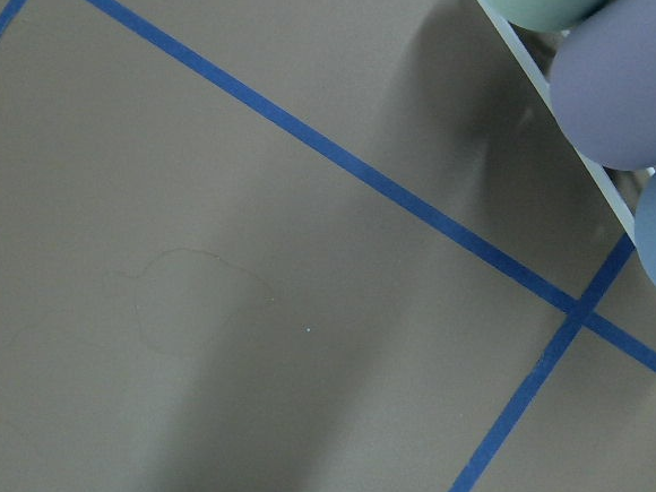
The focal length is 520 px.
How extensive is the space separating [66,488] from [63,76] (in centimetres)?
25.8

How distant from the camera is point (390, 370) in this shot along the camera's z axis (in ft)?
1.013

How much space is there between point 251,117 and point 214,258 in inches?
3.53

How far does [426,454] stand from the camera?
0.306 m

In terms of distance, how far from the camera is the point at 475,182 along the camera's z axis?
0.307 m

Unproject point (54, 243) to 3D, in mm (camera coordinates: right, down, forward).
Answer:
(-172, -1, 328)

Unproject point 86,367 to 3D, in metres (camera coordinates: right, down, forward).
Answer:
(-0.150, 0.075, 0.324)

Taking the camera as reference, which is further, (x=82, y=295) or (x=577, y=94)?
(x=82, y=295)

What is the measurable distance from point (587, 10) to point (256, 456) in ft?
0.965

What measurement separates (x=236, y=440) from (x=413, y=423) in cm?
10.6

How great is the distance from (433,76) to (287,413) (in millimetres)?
220

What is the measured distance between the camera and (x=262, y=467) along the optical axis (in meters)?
0.314

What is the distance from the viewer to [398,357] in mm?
309

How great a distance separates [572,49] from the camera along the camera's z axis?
0.764 feet

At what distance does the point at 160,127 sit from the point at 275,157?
0.075 m

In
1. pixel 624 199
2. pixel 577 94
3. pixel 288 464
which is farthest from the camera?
pixel 288 464

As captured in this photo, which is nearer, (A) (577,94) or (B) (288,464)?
(A) (577,94)

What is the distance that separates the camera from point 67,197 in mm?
328

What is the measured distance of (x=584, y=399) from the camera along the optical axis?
11.79 inches

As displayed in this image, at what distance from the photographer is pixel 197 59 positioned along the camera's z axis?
32.3cm

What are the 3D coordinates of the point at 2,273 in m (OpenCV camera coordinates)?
(-0.206, 0.017, 0.330)

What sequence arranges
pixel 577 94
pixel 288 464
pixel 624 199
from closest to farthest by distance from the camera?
1. pixel 577 94
2. pixel 624 199
3. pixel 288 464
